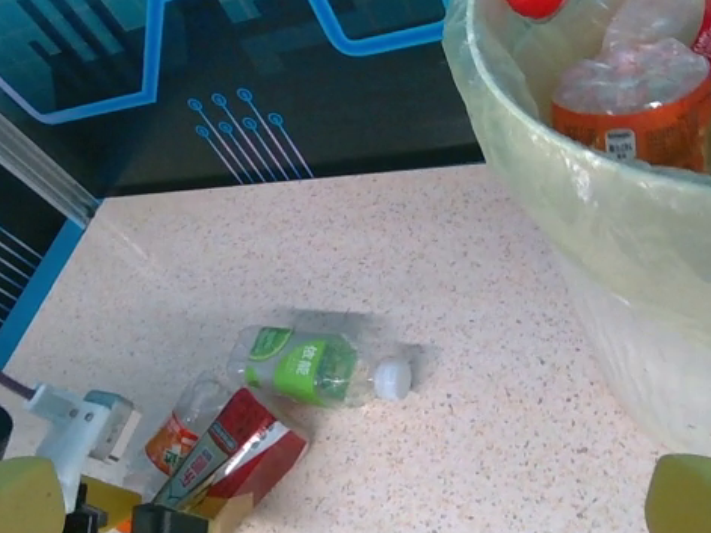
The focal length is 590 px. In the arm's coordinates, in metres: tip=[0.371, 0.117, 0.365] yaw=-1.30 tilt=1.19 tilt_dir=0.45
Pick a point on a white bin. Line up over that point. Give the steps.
White bin: at (674, 277)
Spot straight below the gripper: below the image
Gap right in the image: about 0.073 m
Gap up in the image: about 0.083 m
Image right, in the arm's axes = (cos(yaw), sin(yaw)) = (cos(-1.30), sin(-1.30)) = (0.267, -0.964)
Image up, in the arm's axes = (-sin(yaw), cos(yaw)) = (0.964, 0.267)
Move = gap right * image right + gap up * image up = 0.073 * (0.267, -0.964) + 0.083 * (0.964, 0.267) = (0.100, -0.048) m
Target = tip + move = (0.371, 0.117) + (0.100, -0.048) = (0.471, 0.069) m
Distance to move = sqrt(0.100^2 + (-0.048)^2) = 0.111 m
Already lined up (within 0.02 m)? 0.111 >= 0.02, so no
